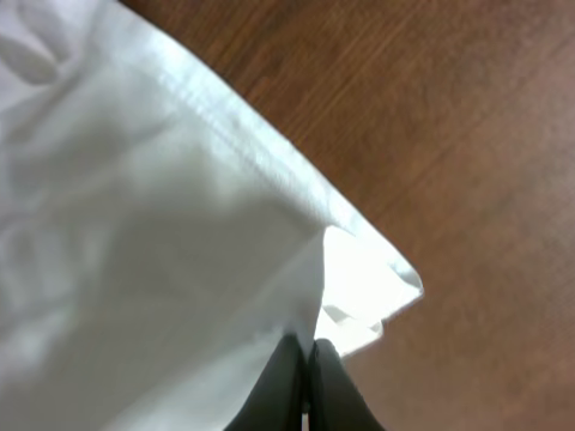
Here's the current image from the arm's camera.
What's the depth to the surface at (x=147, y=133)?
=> 7.1in.
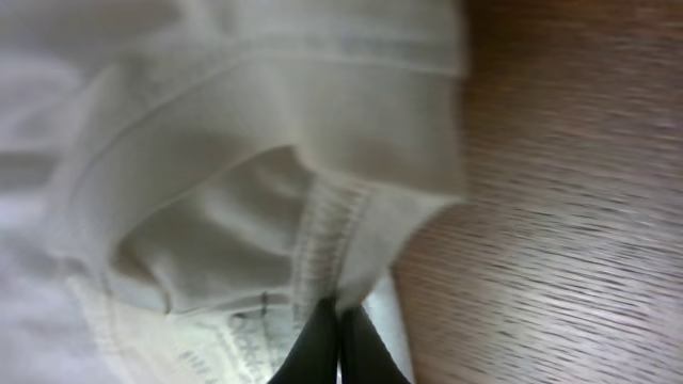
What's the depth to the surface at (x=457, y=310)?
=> 4.3in.
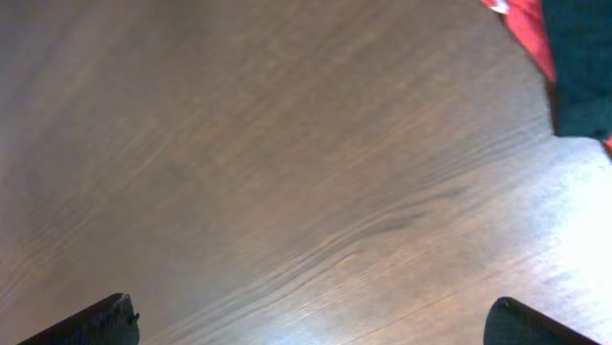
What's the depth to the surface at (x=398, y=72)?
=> 11.0in.
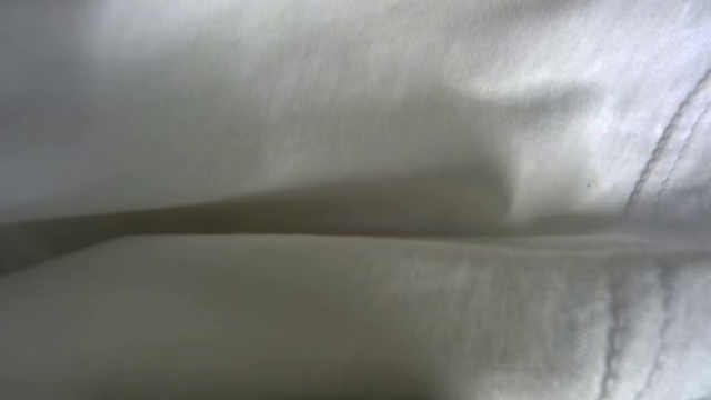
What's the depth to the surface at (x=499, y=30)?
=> 3.3in.
